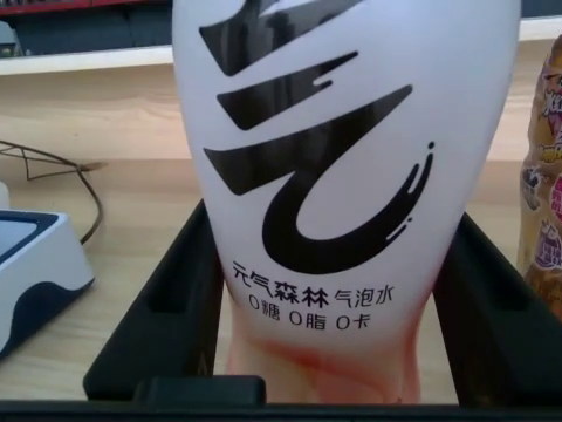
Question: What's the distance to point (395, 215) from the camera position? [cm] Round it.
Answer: about 7 centimetres

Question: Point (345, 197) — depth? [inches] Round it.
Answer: about 3 inches

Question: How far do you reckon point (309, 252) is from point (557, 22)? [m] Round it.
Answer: about 0.40 metres

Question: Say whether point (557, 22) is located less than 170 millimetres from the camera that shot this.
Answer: nope

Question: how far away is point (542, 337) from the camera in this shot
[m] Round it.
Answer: about 0.07 metres

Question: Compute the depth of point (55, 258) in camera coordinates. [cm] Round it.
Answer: about 30 centimetres

